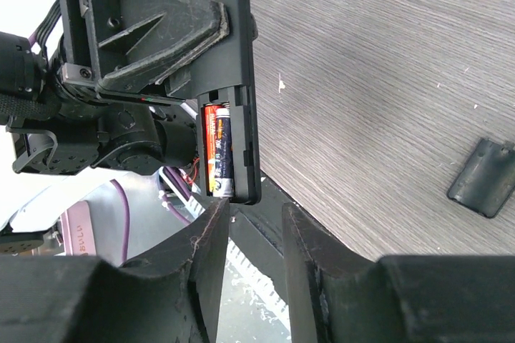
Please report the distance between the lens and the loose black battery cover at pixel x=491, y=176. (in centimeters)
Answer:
24.5 cm
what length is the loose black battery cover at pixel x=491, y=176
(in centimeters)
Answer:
6.0 cm
